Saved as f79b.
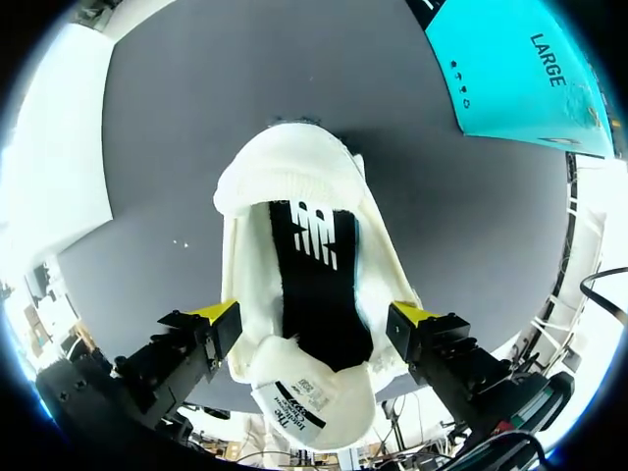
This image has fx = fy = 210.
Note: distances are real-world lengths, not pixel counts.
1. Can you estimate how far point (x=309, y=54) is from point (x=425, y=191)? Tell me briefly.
Straight-line distance, point (x=425, y=191) to point (x=309, y=54): 16.6 centimeters.
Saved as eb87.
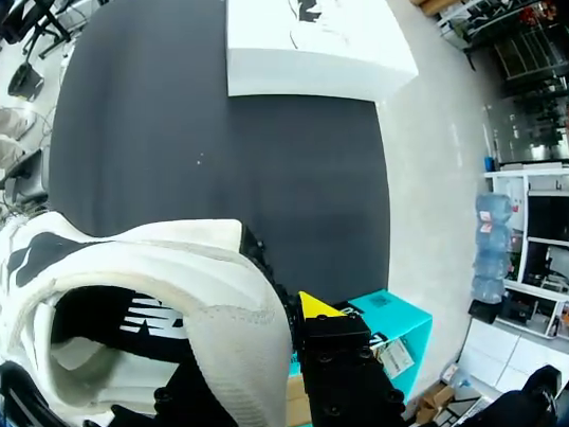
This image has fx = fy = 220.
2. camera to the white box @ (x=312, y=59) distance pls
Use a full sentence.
The white box @ (x=312, y=59) has a depth from the camera of 24.9 centimeters.
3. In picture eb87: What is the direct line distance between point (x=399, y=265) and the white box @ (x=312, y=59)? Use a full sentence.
As the crow flies, point (x=399, y=265) to the white box @ (x=312, y=59) is 92.0 centimeters.
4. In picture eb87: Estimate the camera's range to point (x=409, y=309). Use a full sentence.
Along the camera's viewing axis, point (x=409, y=309) is 32.8 centimeters out.
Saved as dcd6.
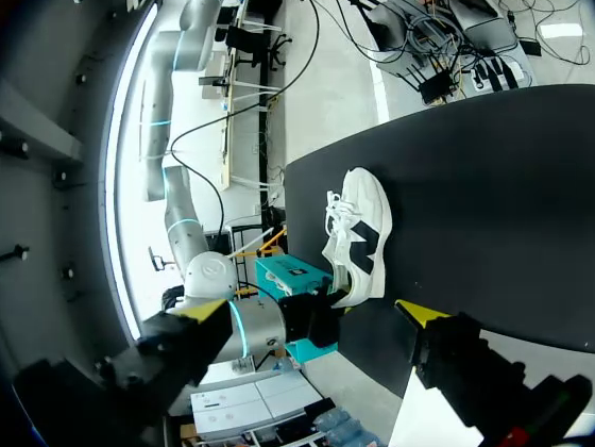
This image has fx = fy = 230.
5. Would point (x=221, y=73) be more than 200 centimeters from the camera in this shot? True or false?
true
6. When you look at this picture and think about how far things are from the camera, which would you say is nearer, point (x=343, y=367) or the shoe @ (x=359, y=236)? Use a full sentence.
In the depth comparison of point (x=343, y=367) and the shoe @ (x=359, y=236), the closer one is the shoe @ (x=359, y=236).
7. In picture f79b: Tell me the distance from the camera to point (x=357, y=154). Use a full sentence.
In camera coordinates, point (x=357, y=154) has a depth of 16.1 centimeters.
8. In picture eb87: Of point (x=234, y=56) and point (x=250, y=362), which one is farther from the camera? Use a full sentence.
Between point (x=250, y=362) and point (x=234, y=56), the more distant from the lens is point (x=234, y=56).
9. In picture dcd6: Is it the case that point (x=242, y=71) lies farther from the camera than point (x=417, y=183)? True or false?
true
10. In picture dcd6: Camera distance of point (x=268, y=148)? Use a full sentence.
Measured from the camera, point (x=268, y=148) is 346.3 centimeters away.
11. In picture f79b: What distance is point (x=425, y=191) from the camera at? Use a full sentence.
Looking through the camera, point (x=425, y=191) is about 17.1 centimeters away.
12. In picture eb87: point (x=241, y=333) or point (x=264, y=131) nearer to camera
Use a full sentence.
In the depth comparison of point (x=241, y=333) and point (x=264, y=131), the closer one is point (x=241, y=333).
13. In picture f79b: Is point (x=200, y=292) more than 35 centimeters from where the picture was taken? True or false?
false
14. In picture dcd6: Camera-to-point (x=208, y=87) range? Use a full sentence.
Point (x=208, y=87) has a depth from the camera of 296.5 centimeters.
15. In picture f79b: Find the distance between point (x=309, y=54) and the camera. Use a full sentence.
Seen from the camera, point (x=309, y=54) lies at a depth of 13.6 centimeters.
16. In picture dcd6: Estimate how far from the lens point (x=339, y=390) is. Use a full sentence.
The z-distance from the camera to point (x=339, y=390) is 210.6 centimeters.
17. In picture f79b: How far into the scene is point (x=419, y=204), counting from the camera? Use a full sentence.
Point (x=419, y=204) is at a depth of 17.5 centimeters.
